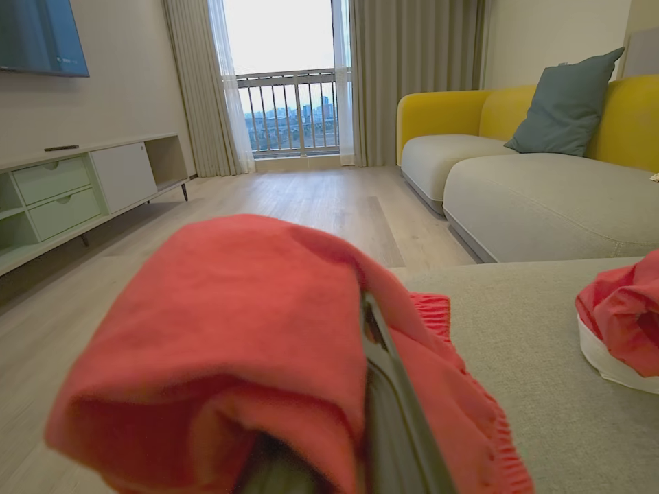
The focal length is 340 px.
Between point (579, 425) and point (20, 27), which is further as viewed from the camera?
point (20, 27)

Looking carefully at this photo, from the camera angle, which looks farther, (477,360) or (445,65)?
(445,65)

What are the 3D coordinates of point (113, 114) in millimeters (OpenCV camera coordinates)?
(-1538, -942, 2467)

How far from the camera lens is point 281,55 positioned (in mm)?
3596

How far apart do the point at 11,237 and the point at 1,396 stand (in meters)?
0.816

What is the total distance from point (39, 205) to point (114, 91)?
145.6 cm

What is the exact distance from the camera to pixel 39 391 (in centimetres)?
88.5

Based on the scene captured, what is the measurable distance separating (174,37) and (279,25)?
3.377ft

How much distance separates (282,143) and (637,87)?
3.307m

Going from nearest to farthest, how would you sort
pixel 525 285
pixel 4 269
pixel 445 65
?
pixel 525 285
pixel 4 269
pixel 445 65

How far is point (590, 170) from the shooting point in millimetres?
1049

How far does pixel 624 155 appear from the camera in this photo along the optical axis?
124.7 centimetres

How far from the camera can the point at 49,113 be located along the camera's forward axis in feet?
6.274

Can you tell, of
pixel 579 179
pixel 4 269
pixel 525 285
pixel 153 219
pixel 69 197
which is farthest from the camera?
pixel 153 219

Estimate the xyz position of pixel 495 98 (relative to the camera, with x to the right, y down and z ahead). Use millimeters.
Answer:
(1187, -1063, 2389)

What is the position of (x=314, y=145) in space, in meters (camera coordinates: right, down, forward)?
(-0.169, -1.170, 3.977)

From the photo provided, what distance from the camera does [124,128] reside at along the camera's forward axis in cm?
258.5

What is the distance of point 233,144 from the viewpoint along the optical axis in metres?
3.747

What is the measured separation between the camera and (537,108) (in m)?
1.615

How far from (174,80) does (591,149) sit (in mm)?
3530

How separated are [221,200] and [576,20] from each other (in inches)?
103.89

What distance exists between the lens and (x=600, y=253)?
0.657m

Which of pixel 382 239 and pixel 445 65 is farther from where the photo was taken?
pixel 445 65
